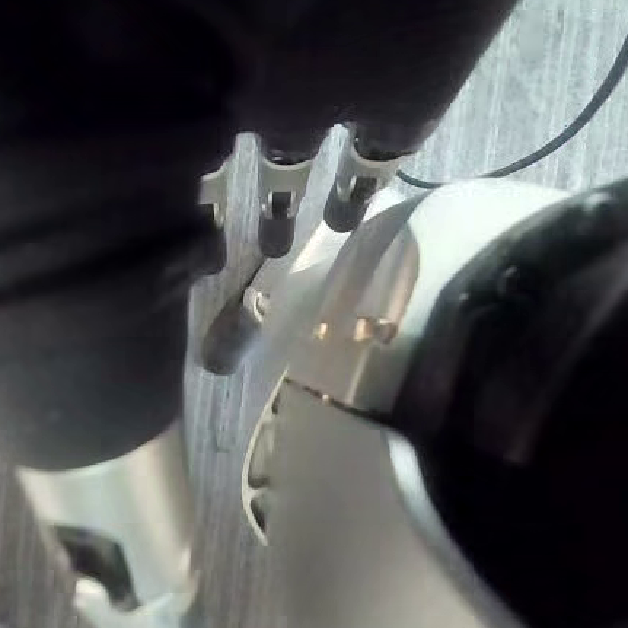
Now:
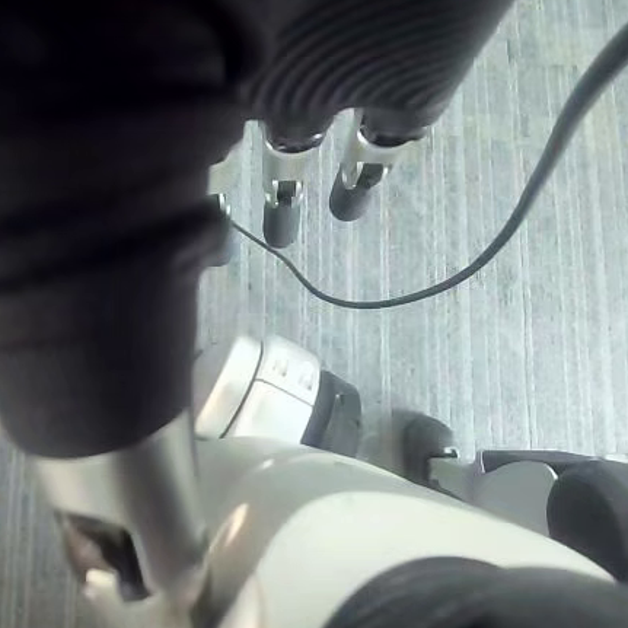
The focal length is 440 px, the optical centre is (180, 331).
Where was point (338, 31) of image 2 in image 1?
on the gripper
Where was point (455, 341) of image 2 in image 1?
hidden
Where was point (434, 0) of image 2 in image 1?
on the gripper
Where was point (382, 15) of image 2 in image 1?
on the gripper
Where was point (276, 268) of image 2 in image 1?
hidden
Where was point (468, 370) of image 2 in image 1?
hidden
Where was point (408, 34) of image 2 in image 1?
on the gripper
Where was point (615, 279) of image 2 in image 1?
out of view
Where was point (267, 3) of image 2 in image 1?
on the gripper
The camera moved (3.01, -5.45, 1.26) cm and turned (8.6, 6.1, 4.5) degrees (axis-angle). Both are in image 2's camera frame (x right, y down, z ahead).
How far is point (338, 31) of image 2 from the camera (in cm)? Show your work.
Match in image 1: it moves with the camera, so can't triangulate
Depth ≈ 6.9 cm
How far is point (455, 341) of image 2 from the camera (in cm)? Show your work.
Match in image 1: hidden, so can't triangulate
Depth ≈ 57.0 cm
